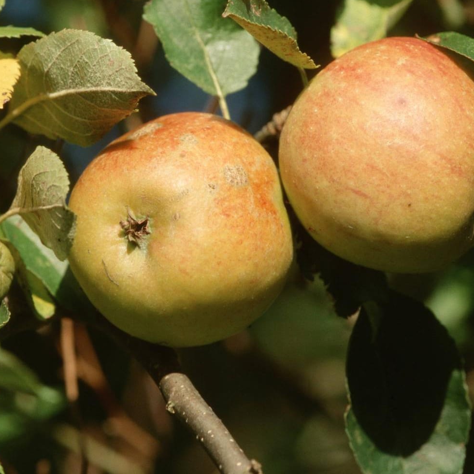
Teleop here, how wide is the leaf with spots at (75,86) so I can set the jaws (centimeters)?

3.6 centimeters

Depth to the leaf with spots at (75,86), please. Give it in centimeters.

35.2 centimeters

